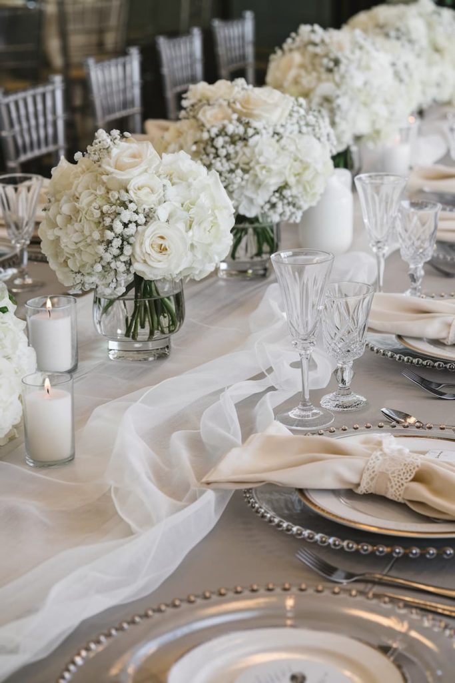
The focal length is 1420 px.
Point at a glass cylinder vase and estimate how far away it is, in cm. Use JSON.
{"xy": [140, 319], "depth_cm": 188.4}
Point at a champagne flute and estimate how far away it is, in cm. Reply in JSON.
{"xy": [380, 211], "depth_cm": 214.8}
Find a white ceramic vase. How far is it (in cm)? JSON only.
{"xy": [330, 217], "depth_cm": 232.1}
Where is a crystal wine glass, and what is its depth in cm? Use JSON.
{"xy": [304, 321], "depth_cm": 169.5}
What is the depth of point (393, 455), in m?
1.495
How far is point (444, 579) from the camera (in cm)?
140.6
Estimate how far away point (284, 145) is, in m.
2.142
